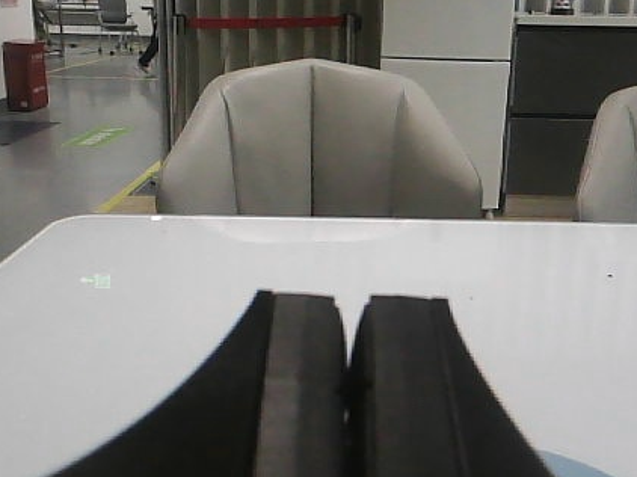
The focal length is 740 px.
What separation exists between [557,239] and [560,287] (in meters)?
0.155

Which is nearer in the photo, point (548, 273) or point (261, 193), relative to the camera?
point (548, 273)

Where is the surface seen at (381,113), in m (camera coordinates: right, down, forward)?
(0.102, -0.203, 1.194)

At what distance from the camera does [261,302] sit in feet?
0.375

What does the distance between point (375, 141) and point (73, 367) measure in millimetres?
725

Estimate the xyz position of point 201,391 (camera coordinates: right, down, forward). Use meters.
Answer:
(-0.014, 0.018, 0.091)

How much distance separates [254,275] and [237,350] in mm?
652

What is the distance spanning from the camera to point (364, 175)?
3.941ft

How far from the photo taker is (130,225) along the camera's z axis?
2.958 feet

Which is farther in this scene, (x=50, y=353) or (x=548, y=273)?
(x=548, y=273)

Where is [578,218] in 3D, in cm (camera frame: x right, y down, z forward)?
(36.3, -2.8, 101.9)

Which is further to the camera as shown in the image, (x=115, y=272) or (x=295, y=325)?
(x=115, y=272)

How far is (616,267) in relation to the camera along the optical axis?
778mm

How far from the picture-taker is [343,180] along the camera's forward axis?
1.213m

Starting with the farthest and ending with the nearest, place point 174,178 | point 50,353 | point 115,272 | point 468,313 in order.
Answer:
1. point 174,178
2. point 115,272
3. point 468,313
4. point 50,353

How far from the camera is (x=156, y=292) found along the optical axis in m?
0.712

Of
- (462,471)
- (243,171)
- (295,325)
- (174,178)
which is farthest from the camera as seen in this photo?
(243,171)

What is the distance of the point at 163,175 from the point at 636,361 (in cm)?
72.6

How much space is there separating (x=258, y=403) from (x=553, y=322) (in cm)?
59.8

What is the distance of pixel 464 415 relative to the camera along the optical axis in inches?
3.51

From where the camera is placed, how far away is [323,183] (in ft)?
4.016

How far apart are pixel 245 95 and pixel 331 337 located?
1.114 m

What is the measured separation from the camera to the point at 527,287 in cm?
72.3
